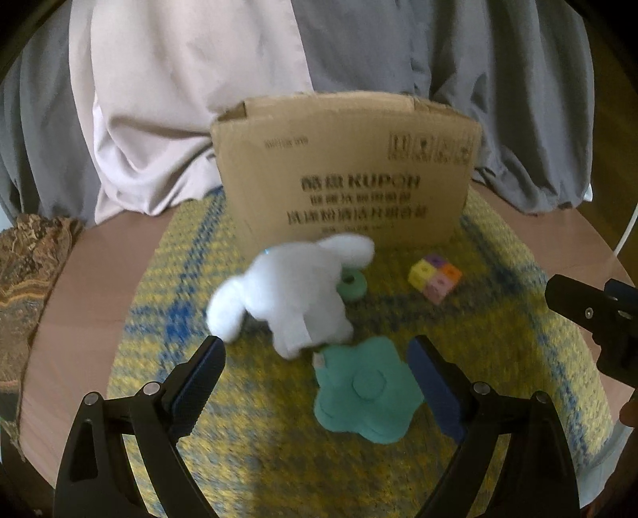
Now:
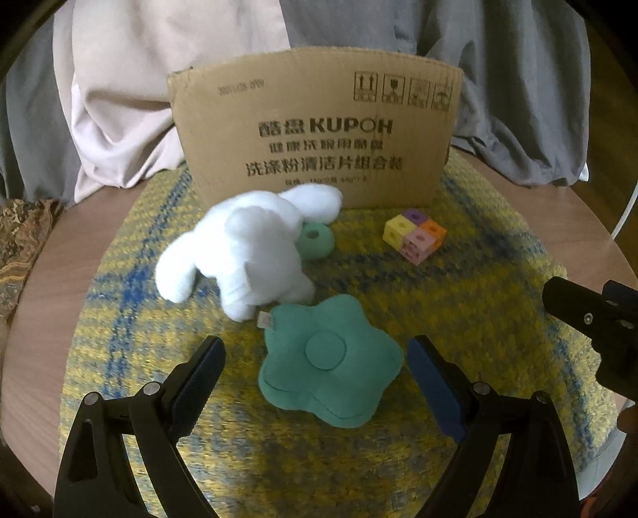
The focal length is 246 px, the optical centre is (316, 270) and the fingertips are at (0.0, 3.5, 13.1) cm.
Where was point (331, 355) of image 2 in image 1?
[374, 387]
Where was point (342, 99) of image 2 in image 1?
[378, 158]
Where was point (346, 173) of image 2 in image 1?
[377, 221]
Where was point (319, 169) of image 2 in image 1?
[354, 218]
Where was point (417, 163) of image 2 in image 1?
[439, 211]
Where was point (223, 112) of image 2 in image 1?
[268, 165]
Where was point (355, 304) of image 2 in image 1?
[390, 344]
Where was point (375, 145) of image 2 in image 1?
[403, 197]
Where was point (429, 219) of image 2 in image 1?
[447, 262]
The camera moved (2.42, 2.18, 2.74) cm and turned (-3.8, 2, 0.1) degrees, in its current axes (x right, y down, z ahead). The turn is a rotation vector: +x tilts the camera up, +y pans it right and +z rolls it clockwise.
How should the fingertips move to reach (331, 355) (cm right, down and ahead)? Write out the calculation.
Same point in image 1: (374, 387)
Lens distortion: too large to triangulate
Depth ≈ 11.9 cm
Right of the camera ≈ 0.7 cm
Down from the camera ≈ 4.3 cm
Offset = (right, down, depth) − fingertips = (0.7, 4.3, 11.9) − (0.0, 3.5, 13.1) = (0.7, 0.8, -1.2) cm
If I closed now, would that point be between the fingertips? yes
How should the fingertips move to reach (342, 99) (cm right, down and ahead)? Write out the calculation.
Same point in image 1: (378, 158)
Lens distortion: too large to triangulate
Depth ≈ 14.5 cm
Right of the camera ≈ 1.9 cm
Down from the camera ≈ -12.3 cm
Offset = (right, down, depth) − fingertips = (1.9, -12.3, 14.5) − (0.0, 3.5, 13.1) = (1.9, -15.8, 1.4) cm
If I closed now, would that point be between the fingertips? no
